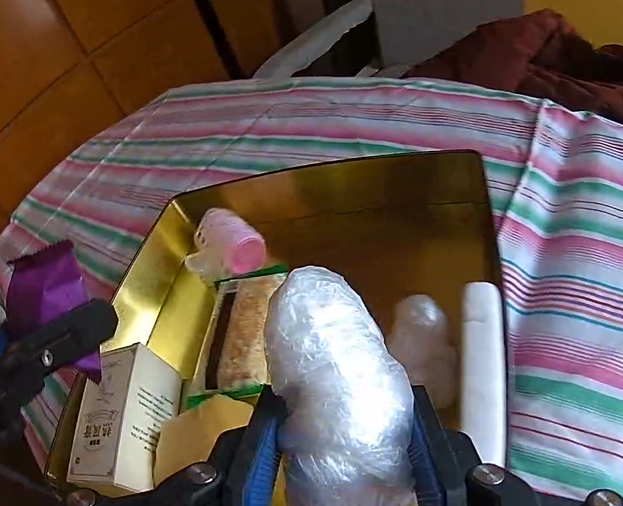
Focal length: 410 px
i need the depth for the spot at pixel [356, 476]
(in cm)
8.8

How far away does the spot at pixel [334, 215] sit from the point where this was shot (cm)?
34.3

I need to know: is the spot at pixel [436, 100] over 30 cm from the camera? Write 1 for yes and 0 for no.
1

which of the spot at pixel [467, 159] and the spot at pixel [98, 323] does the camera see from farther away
spot at pixel [467, 159]

